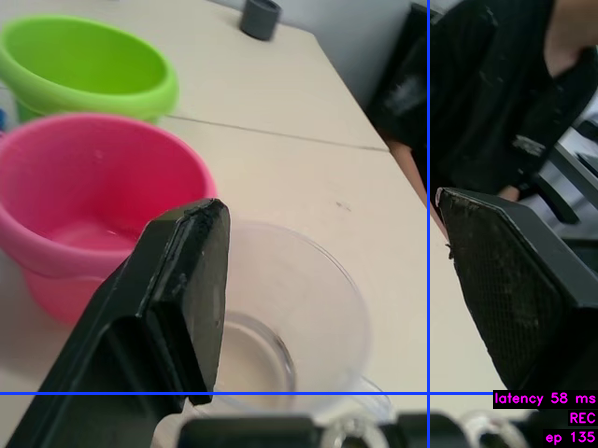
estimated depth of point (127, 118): 0.216m.
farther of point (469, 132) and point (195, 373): Point (469, 132).
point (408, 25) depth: 0.908m.
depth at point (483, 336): 0.078m.
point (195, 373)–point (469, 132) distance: 0.876m.
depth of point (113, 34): 0.284m.
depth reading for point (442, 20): 0.780m.
